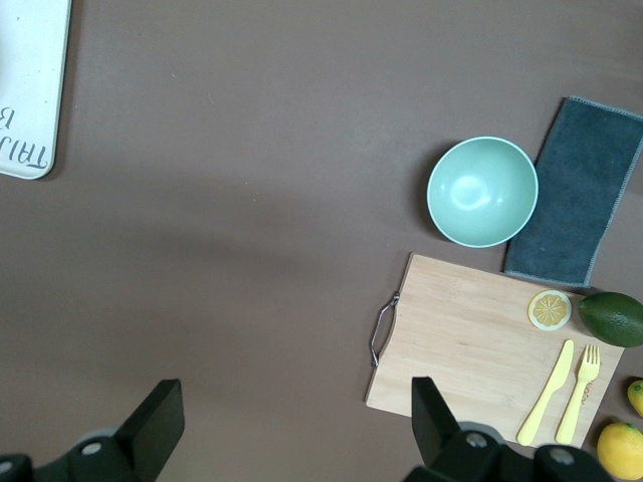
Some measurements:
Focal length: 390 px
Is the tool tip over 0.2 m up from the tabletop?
yes
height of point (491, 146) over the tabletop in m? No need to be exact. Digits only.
0.04
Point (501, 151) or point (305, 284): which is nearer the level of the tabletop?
point (305, 284)
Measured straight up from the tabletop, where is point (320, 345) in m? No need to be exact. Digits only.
0.00
